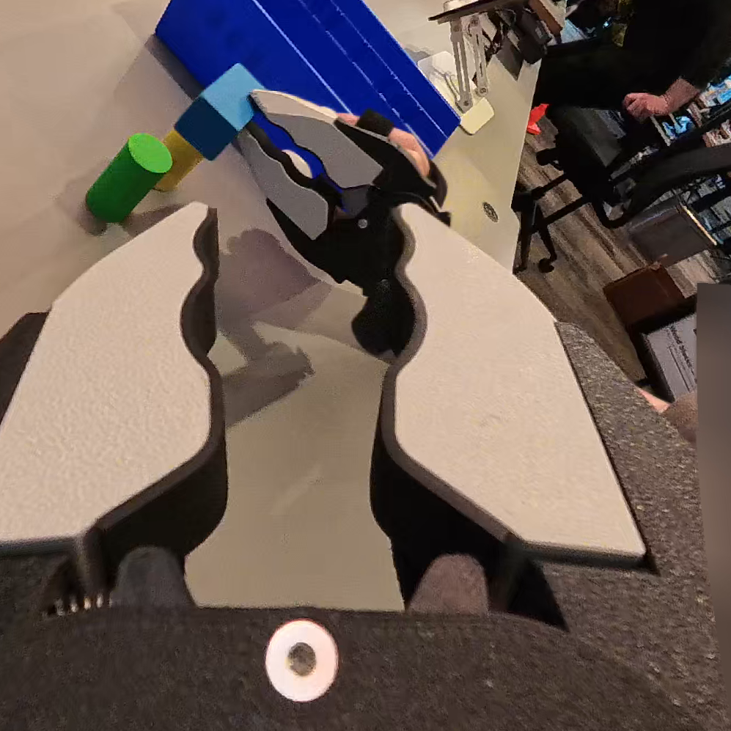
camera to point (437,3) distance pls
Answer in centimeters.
The depth is 125.9 centimeters.
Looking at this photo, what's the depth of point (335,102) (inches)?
About 18.0 inches from the camera.
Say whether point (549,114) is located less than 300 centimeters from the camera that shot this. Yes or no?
yes
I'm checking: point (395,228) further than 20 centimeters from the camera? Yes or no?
no
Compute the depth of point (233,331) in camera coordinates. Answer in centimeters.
It's roughly 42.5 centimeters from the lens.
